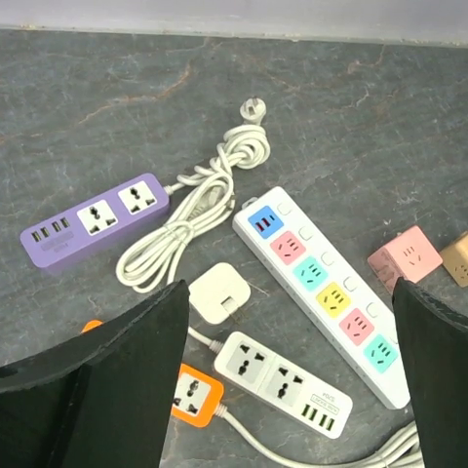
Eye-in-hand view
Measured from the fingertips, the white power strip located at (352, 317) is 371 millimeters away.
